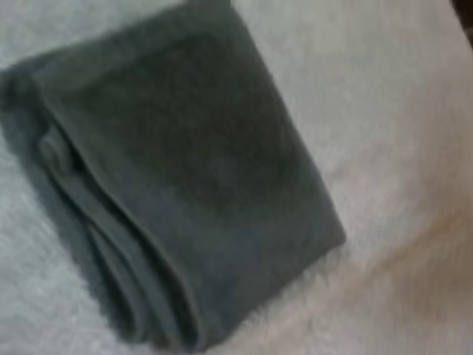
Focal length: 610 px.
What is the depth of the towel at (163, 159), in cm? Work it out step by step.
Physical size ~ 14.4 cm
Endpoints: (103, 38), (243, 318)
Size in the image = sqrt((243 - 103)**2 + (318 - 38)**2) = 313 px
Distance from the camera = focal length * physical size / size in the image = 610 * 14.4 / 313 = 28.1 cm
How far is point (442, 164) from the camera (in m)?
0.440
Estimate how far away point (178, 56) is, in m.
0.304
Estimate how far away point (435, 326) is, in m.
0.399
